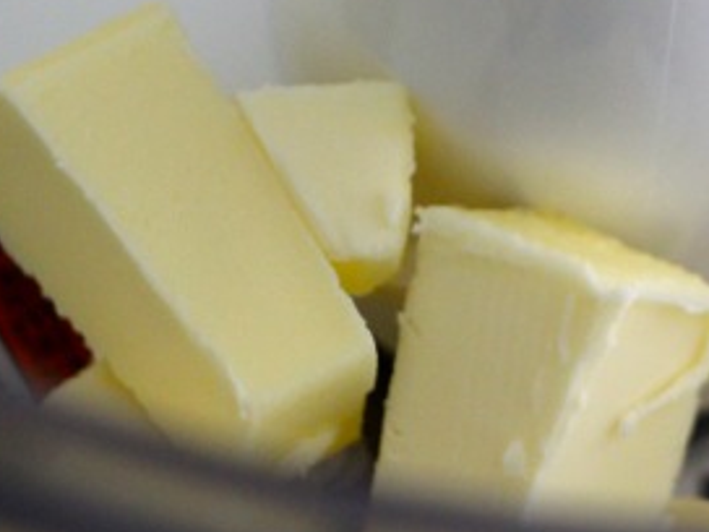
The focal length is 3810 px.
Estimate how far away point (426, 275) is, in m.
0.239
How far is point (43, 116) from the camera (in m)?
0.237
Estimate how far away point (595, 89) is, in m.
0.243
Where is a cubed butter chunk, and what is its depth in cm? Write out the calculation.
Location: (170, 241)
Opposite edges: (35, 63), (327, 449)
Apparent span = √((327 - 35)² + (449 - 63)²) = 484 px
Real span ≈ 3.0 cm
Depth = focal length · real span / apparent span = 3810 · 3.0 / 484 = 23.6 cm
